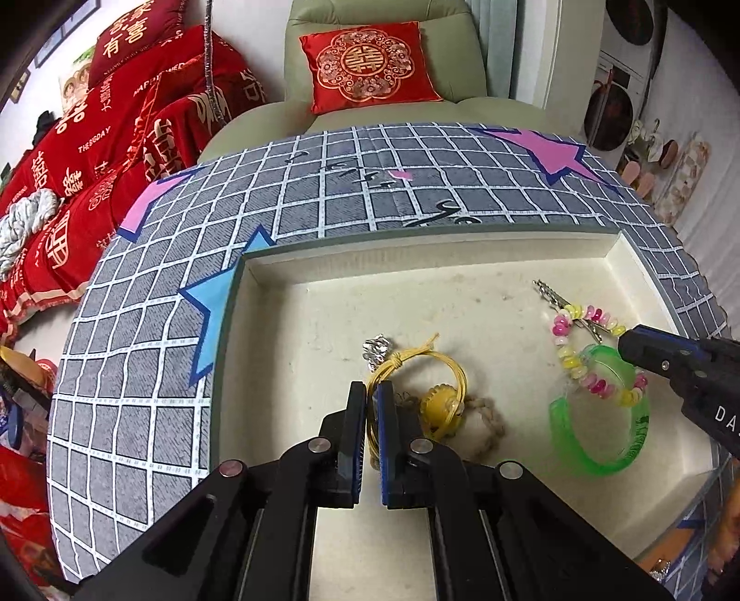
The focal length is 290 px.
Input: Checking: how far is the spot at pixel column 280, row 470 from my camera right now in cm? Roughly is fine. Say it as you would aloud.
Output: Six centimetres
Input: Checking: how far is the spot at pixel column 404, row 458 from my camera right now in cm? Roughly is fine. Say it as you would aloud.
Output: Seven centimetres
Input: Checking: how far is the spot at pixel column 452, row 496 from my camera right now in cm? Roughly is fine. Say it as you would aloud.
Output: Five centimetres
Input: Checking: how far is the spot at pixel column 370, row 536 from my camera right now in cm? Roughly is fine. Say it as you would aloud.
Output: Ten centimetres
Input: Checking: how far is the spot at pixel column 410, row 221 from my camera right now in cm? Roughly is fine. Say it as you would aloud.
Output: Twenty-one centimetres
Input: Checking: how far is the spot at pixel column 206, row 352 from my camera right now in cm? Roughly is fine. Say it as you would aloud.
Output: Sixteen centimetres
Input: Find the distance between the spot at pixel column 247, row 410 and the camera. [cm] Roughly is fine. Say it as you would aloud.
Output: Thirteen centimetres
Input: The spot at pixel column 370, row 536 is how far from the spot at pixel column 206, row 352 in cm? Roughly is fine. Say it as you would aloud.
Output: Fourteen centimetres
